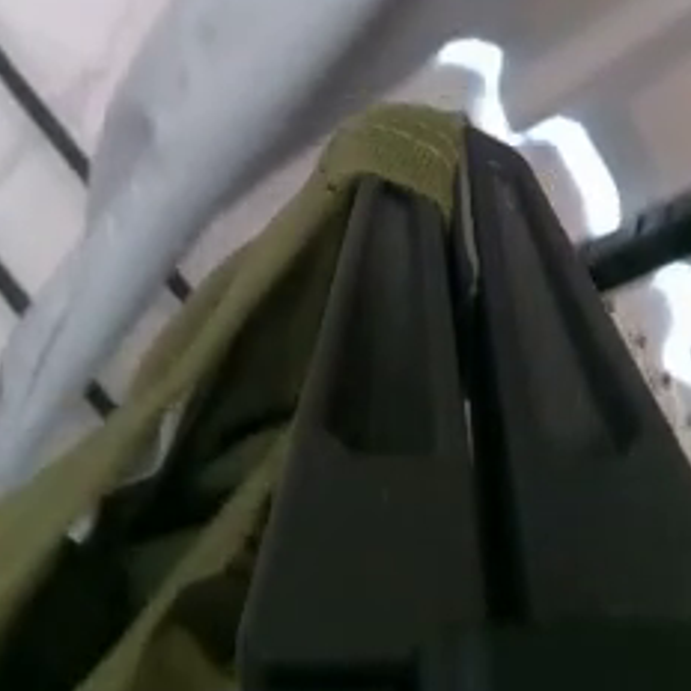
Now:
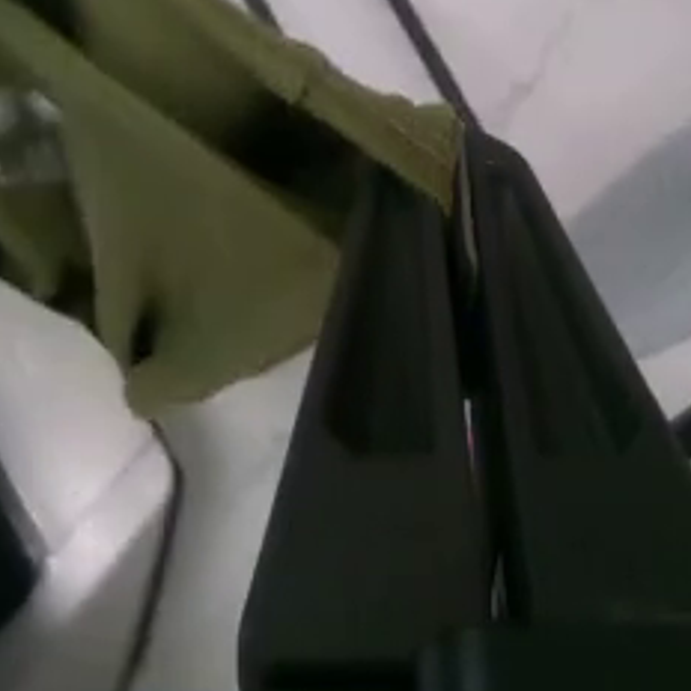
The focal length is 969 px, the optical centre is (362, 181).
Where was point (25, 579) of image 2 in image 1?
out of view
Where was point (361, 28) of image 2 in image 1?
out of view
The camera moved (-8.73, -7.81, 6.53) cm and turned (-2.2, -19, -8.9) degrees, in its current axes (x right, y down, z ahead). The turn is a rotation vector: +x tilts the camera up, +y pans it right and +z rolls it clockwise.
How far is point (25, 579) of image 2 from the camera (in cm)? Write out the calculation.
Match in image 1: out of view, so can't triangulate
Depth by eye ≈ 57.7 cm
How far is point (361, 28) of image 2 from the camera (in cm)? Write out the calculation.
Match in image 1: out of view, so can't triangulate
Depth by eye ≈ 101.4 cm
